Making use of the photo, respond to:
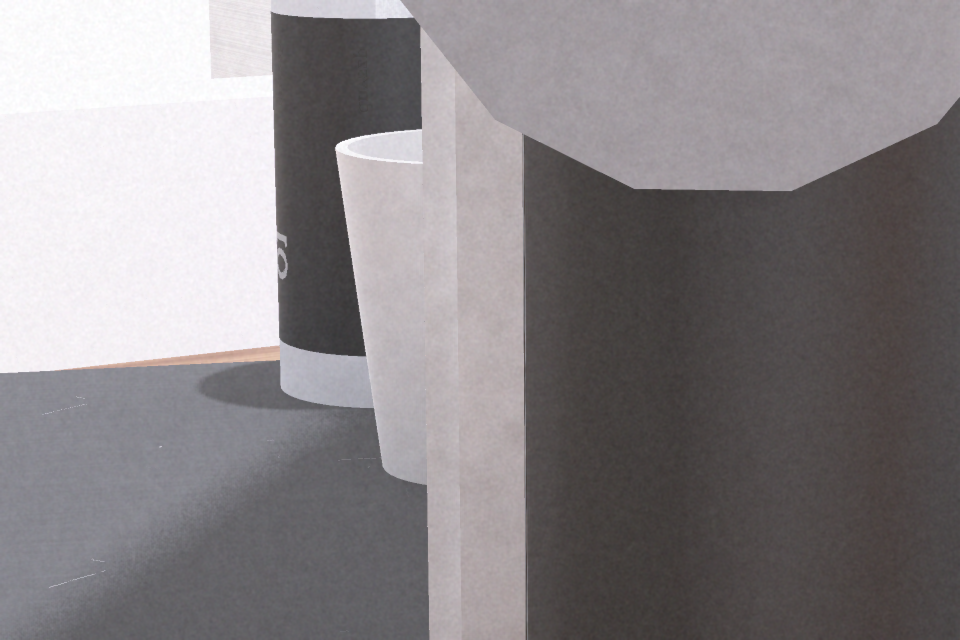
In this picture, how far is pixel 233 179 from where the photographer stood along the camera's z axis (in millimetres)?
2760

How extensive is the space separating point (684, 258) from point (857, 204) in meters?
0.021

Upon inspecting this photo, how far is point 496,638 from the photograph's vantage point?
1.537 ft

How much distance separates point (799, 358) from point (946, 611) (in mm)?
41

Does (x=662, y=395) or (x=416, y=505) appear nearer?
(x=662, y=395)

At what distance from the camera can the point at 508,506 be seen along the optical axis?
1.519ft

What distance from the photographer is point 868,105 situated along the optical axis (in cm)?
28.3

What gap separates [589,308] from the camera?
313mm

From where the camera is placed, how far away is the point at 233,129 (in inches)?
108.28

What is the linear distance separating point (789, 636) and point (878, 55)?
0.073 metres

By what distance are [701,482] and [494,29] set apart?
60mm

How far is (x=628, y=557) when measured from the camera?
315 millimetres

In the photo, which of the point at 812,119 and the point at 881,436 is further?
the point at 881,436

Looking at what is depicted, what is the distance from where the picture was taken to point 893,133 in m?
0.283

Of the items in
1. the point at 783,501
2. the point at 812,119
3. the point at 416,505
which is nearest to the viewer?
the point at 812,119

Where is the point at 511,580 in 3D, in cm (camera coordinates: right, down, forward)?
(0.6, 4.7, 46.6)

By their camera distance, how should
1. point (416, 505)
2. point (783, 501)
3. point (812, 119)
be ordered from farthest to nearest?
point (416, 505) > point (783, 501) > point (812, 119)

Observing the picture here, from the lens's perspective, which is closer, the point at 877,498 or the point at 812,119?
the point at 812,119

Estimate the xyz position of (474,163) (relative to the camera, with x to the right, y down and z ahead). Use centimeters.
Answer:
(-0.1, -2.7, 45.2)

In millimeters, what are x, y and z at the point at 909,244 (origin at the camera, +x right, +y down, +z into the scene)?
(50, -9, 306)

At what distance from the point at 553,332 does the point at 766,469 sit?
3.2 cm

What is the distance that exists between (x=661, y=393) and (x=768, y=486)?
1.7cm

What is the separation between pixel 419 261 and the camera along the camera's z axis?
63.9 cm
